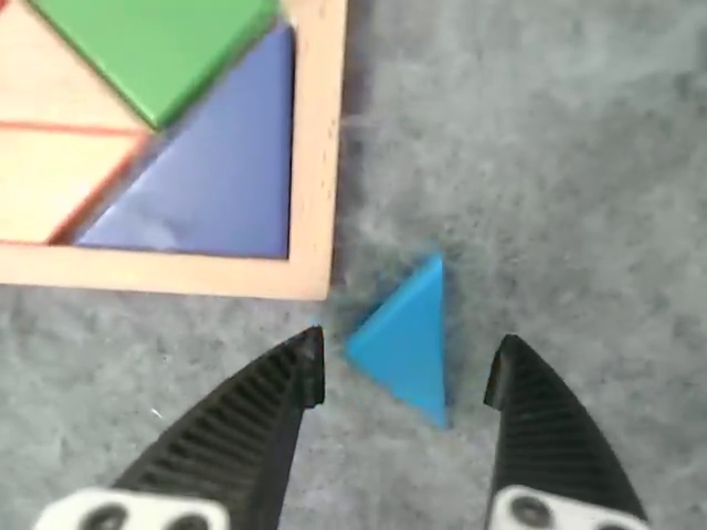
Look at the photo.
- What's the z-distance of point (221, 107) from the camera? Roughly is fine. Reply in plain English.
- The estimated depth of point (221, 107) from the camera is 10 centimetres.
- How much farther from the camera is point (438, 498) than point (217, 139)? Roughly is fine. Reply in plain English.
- Along the viewing axis, point (438, 498) lies beyond point (217, 139) by 4 centimetres.
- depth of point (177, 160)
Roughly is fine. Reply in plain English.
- Point (177, 160) has a depth from the camera of 11 centimetres.
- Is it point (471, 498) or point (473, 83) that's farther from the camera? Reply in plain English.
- Of point (471, 498) and point (473, 83), the more remote from the camera is point (471, 498).
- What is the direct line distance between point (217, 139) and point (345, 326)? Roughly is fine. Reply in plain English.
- As the crow flies, point (217, 139) to point (345, 326) is 6 centimetres.
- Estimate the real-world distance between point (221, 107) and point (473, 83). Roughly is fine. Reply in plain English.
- From point (221, 107) to point (473, 83) it is 6 centimetres.
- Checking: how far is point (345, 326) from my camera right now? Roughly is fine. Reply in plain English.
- The distance between the lens and point (345, 326) is 13 centimetres.
